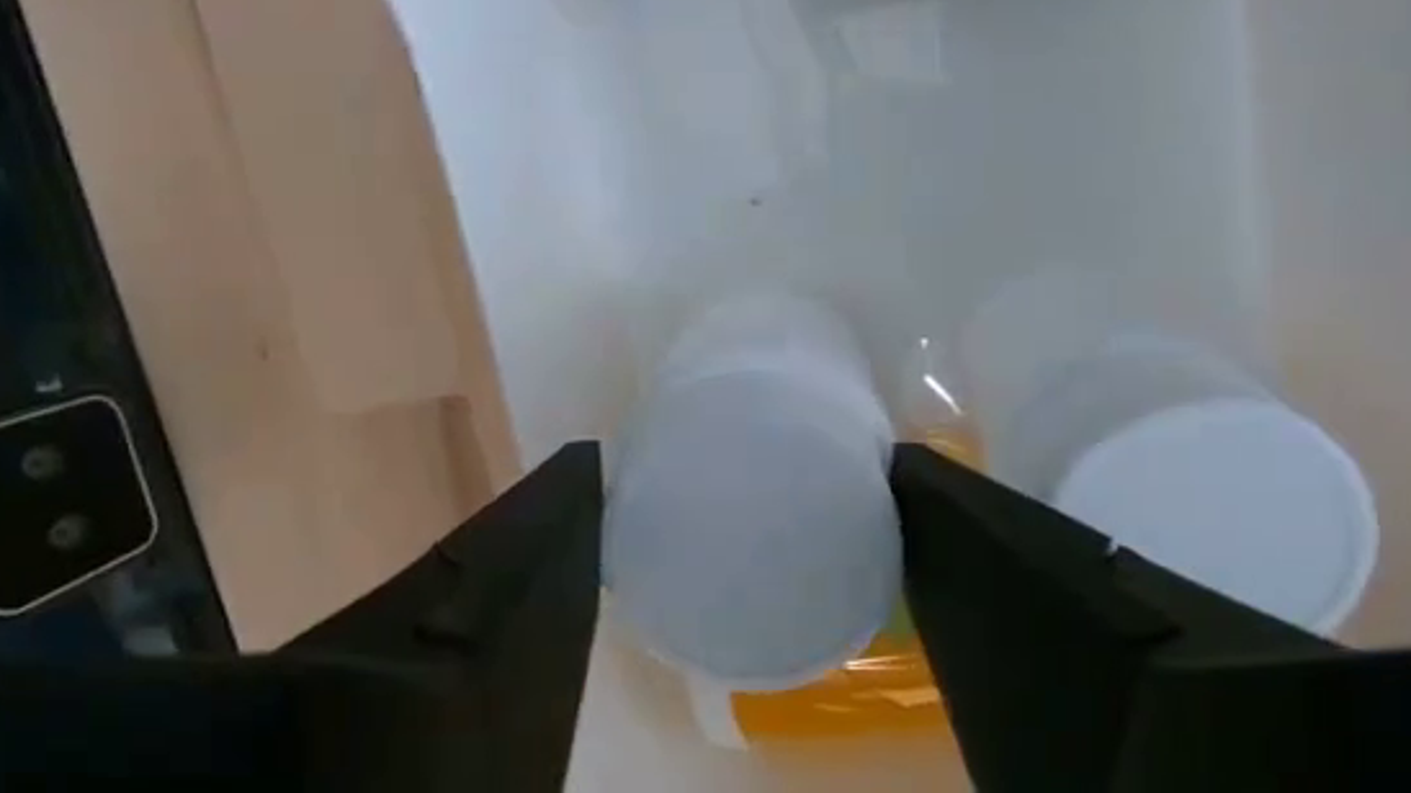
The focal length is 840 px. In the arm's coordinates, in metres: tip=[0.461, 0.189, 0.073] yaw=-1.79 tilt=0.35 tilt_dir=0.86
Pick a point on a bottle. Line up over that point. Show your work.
Bottle: pixel (747, 521)
Where the gripper would land: (758, 473)
Error right in the picture ≈ 0.001 m
Error up in the picture ≈ -0.002 m
Picture right, in the arm's axes = (cos(yaw), sin(yaw)) = (cos(-1.79), sin(-1.79)) = (-0.217, -0.976)
Picture up, in the arm's axes = (-sin(yaw), cos(yaw)) = (0.976, -0.217)
Move = error right × picture right + error up × picture up = 0.001 × (-0.217, -0.976) + (-0.002) × (0.976, -0.217) = (-0.002, -0.001) m
New position = tip + move = (0.461, 0.189) + (-0.002, -0.001) = (0.459, 0.188) m
Distance to move = √((-0.002)² + (-0.001)²) = 0.002 m
Already lined up (within 0.02 m)? 0.002 < 0.02, so yes
